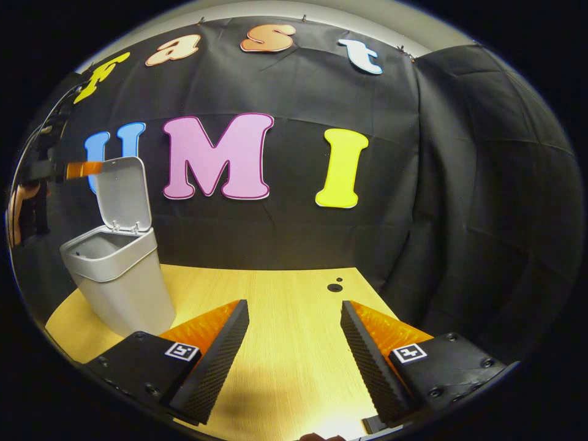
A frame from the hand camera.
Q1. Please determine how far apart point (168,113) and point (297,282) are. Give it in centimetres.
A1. 78.7

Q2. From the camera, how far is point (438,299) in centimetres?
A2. 55.1

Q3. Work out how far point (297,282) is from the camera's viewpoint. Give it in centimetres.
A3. 66.4

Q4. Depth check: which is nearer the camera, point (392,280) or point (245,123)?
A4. point (245,123)

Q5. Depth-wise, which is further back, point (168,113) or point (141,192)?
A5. point (168,113)

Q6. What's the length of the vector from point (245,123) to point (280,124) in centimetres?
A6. 10.1

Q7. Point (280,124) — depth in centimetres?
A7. 51.4

